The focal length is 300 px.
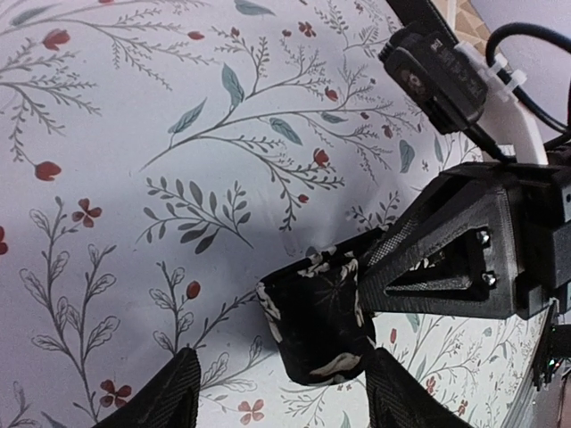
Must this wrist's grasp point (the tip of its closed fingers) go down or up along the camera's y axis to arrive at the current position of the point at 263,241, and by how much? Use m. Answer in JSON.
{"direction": "up", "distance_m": 0.037}

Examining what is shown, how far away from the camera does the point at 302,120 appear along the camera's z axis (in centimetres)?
17.7

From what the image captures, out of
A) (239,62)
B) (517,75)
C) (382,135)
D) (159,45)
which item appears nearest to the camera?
(517,75)

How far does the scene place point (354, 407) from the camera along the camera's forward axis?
0.149 m

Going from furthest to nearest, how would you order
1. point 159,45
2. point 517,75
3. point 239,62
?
point 239,62
point 159,45
point 517,75

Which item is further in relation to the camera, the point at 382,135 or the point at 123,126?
the point at 382,135

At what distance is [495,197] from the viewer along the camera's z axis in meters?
0.108

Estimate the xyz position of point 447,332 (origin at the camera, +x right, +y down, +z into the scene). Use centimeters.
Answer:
(13.3, 9.9, 20.8)

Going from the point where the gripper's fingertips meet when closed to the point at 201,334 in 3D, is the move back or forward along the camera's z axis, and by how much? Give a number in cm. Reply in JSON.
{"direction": "forward", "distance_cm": 2.6}

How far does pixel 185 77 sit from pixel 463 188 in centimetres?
14.8

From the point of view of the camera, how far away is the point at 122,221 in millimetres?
115

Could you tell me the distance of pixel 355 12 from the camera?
0.824ft

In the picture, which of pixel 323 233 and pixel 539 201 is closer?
pixel 539 201

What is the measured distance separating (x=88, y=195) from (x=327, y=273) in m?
0.102

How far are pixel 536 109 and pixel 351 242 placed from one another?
118 mm

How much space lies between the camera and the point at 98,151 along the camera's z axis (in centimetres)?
11.5

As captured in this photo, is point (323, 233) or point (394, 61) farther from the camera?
point (323, 233)

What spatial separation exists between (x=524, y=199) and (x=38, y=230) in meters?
0.208

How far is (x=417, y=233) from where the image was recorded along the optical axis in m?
0.128

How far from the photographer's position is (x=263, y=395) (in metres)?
0.126

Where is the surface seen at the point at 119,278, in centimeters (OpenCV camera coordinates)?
(-6.6, 2.8, 10.9)

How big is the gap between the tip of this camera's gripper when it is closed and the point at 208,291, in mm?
49

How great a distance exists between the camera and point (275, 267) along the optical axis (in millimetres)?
146

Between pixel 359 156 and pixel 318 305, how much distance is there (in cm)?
11.9

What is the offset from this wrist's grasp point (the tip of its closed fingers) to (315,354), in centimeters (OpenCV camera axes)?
(1.2, 0.4, 1.3)

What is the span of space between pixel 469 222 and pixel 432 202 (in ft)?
0.088

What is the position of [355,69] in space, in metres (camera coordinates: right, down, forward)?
(0.058, -0.111, 0.220)
